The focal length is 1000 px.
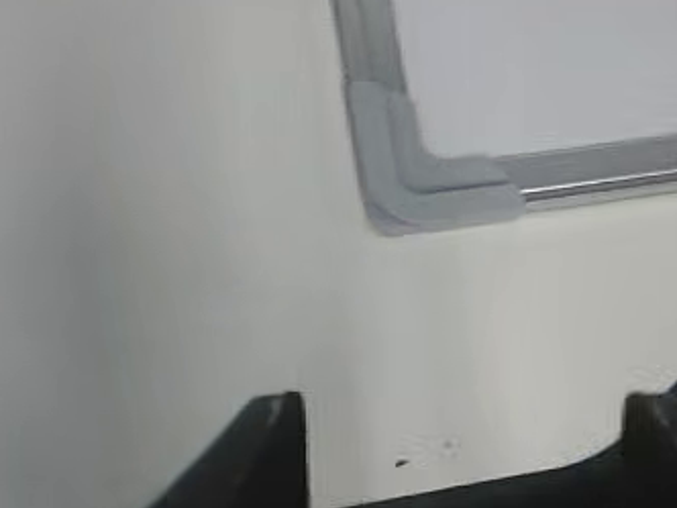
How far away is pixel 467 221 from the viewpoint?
32.9 centimetres

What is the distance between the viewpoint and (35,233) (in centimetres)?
32.7

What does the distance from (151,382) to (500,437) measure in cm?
11.0

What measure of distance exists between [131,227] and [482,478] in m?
0.137

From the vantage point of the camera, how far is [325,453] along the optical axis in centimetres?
31.6

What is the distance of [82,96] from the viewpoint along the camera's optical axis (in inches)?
13.21

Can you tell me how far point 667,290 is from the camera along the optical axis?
329 mm

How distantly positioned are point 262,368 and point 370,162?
0.245 ft

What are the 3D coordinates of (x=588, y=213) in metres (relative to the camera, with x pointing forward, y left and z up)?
(0.333, -0.084, 0.014)

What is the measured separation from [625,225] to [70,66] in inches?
7.56

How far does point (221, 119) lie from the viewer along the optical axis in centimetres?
33.5

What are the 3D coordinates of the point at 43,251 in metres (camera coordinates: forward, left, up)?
(0.326, 0.092, 0.001)

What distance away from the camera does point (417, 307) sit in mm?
326

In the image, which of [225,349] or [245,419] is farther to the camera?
[225,349]

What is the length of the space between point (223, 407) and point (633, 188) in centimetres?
15.3

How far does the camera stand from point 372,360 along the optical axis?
322 mm

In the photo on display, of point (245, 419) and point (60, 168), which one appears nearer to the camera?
point (245, 419)

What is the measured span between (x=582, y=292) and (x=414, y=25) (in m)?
0.107

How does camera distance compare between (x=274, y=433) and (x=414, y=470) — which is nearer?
(x=274, y=433)

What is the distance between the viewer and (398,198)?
32.7 centimetres

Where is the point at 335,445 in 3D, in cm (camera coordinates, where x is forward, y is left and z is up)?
(31.7, 0.1, -5.9)
